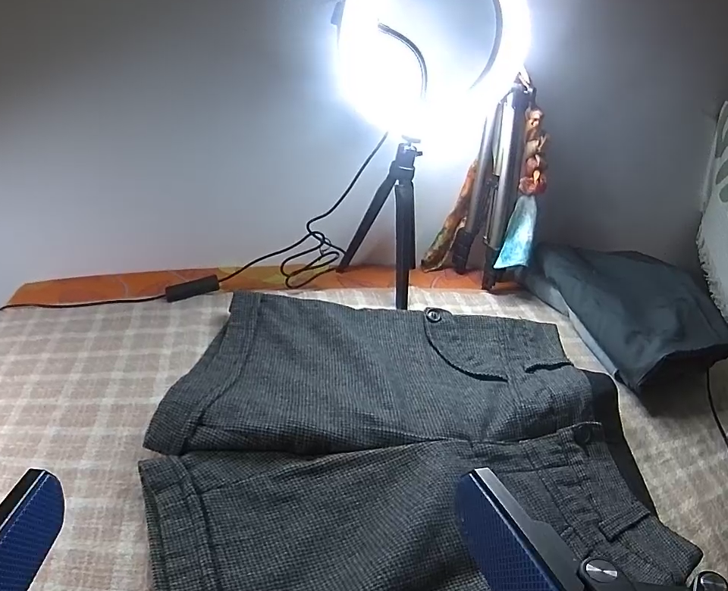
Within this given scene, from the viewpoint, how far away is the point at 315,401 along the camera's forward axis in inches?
14.50

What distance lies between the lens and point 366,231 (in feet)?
2.068

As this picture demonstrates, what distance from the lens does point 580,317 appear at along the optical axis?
556mm

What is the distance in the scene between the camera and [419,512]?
280 millimetres

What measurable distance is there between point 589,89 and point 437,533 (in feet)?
2.242

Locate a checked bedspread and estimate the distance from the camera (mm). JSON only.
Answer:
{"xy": [26, 410], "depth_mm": 336}

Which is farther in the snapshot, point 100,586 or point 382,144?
point 382,144

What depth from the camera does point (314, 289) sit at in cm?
59.7

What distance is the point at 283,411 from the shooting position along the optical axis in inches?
13.75

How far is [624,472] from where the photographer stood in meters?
0.353

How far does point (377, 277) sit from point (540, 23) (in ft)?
1.512

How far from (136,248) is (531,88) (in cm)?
58.4

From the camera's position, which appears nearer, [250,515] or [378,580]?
[378,580]

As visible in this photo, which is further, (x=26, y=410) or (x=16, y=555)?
(x=26, y=410)

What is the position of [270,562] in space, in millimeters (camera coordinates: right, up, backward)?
(-52, -166, -251)

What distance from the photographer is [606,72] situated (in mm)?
626

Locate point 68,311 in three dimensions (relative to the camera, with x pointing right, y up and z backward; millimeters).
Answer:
(-363, -14, -492)

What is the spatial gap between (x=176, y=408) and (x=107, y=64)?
43.3 cm

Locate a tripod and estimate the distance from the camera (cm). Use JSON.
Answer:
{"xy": [406, 228], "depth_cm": 57.5}
